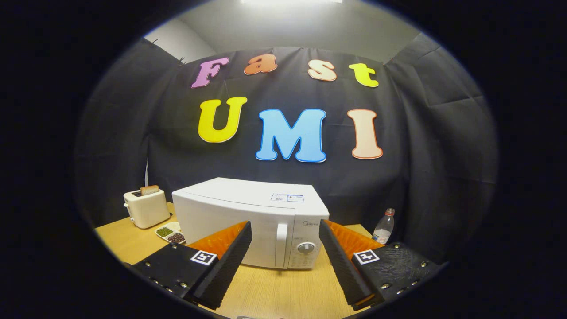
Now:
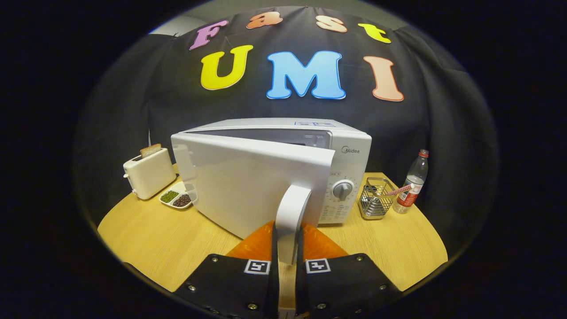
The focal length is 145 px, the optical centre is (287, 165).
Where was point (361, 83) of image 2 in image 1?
[342, 142]
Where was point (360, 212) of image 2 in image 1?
[327, 260]
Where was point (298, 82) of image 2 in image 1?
[284, 144]
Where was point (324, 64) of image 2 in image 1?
[308, 124]
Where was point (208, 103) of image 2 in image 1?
[203, 152]
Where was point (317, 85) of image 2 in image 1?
[301, 148]
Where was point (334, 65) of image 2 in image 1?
[318, 125]
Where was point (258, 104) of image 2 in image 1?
[247, 162]
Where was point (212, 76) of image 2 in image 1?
[208, 127]
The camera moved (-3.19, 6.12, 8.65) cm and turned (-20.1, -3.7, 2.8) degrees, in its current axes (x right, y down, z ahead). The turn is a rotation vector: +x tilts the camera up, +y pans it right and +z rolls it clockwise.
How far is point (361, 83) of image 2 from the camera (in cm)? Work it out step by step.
Match in image 1: (342, 142)
Lens distortion: too large to triangulate
Estimated depth ≈ 47.9 cm
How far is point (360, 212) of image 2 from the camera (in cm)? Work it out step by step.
Match in image 1: (327, 260)
Lens distortion: too large to triangulate
Estimated depth ≈ 34.9 cm
